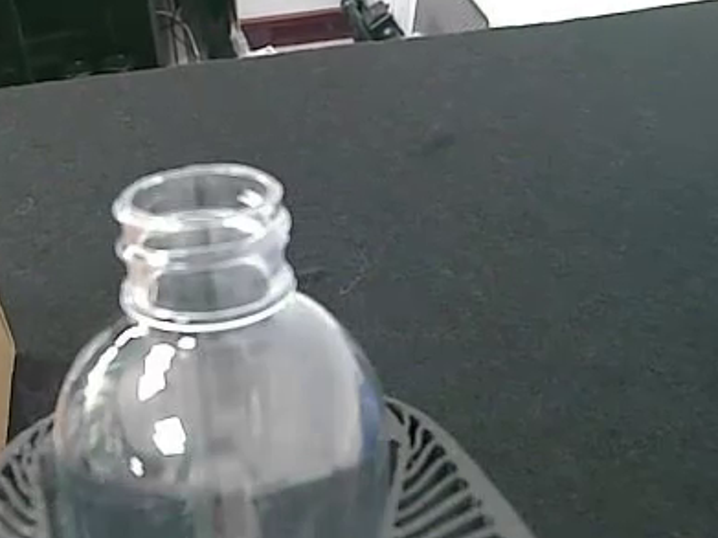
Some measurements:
Now determine: the spot at x=494, y=410 or the spot at x=401, y=100, which is farther from the camera?
The spot at x=401, y=100
the depth at the spot at x=397, y=524?
About 0.101 metres
From the camera, how far is the spot at x=434, y=221?
About 0.356 metres
distance from camera to the spot at x=577, y=142?
About 0.393 metres
Guess how far the spot at x=516, y=118 is from the lens.
About 0.406 metres
